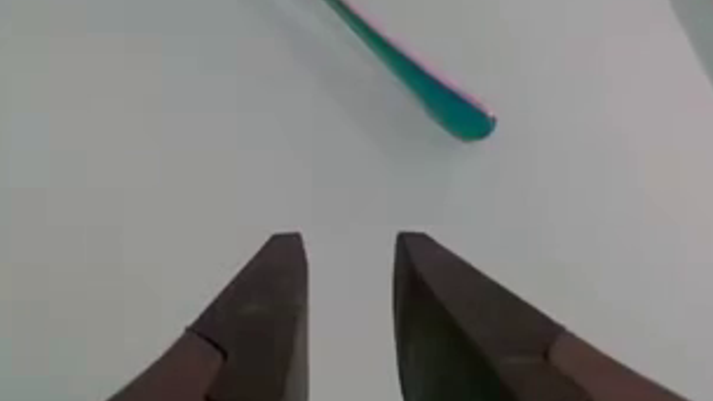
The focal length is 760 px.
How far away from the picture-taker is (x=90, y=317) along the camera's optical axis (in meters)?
0.236

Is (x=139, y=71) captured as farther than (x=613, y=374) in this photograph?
Yes

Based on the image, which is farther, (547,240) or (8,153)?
(547,240)

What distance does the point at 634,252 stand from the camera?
33.3cm

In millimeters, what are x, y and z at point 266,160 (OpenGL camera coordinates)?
(-33, 15, -276)

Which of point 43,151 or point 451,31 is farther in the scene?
point 451,31

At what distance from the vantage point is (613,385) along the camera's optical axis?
0.069 meters

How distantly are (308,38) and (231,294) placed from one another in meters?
0.225

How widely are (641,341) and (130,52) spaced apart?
0.754ft

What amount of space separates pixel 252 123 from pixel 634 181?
173 millimetres

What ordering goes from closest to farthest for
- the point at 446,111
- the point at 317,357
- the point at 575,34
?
the point at 317,357, the point at 446,111, the point at 575,34

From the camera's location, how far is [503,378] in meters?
0.069

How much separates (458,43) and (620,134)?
8.5cm

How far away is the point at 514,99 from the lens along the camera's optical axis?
33.1 cm

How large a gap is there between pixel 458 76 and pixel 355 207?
7.9cm

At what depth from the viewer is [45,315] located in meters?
0.230

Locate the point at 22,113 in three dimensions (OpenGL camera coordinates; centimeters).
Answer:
(-11.2, 2.9, -24.4)

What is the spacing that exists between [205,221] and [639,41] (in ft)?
0.758

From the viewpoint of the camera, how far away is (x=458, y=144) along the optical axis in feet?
1.026

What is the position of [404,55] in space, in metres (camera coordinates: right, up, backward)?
(0.018, 0.058, -0.304)

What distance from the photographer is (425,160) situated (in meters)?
0.304

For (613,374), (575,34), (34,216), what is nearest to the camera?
(613,374)

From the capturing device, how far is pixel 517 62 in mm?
338
